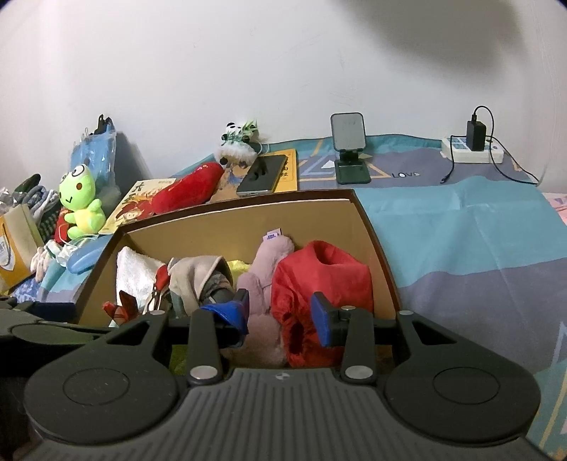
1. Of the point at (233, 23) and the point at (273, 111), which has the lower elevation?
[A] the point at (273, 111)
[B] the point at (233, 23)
[A]
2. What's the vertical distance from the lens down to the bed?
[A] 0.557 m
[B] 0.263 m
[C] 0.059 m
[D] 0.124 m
[B]
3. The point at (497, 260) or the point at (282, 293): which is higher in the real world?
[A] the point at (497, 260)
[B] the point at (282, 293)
[B]
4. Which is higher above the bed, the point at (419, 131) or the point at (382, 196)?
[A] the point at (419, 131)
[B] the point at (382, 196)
[A]
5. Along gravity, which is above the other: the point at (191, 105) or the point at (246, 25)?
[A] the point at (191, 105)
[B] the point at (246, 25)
[B]
